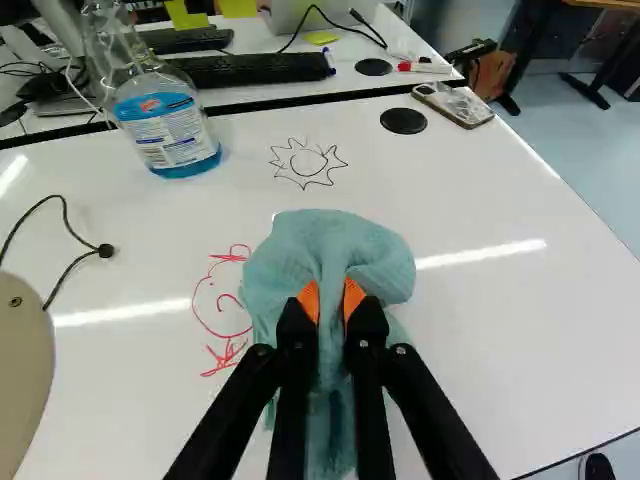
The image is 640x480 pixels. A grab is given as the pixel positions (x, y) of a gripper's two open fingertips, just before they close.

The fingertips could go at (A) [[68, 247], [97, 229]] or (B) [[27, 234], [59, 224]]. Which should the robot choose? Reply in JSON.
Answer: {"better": "A", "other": "misses"}

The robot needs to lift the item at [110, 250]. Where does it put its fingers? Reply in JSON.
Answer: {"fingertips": [[69, 240], [91, 225]]}

